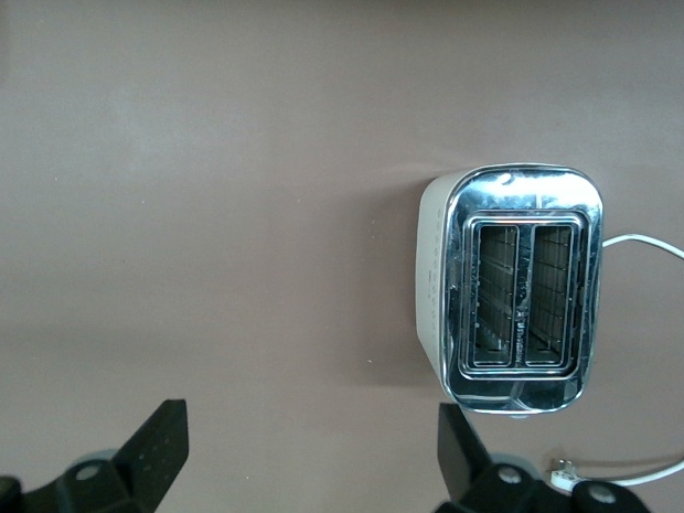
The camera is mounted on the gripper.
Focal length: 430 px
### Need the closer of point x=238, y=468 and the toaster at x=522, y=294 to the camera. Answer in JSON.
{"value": "toaster at x=522, y=294"}

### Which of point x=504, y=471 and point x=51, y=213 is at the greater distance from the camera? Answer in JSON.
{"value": "point x=51, y=213"}

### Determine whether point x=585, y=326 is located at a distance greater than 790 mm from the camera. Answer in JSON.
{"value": false}

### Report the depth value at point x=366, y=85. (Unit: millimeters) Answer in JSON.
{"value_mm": 559}

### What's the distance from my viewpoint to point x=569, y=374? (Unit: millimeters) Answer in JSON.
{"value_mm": 420}

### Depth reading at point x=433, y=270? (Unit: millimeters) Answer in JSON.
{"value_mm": 454}

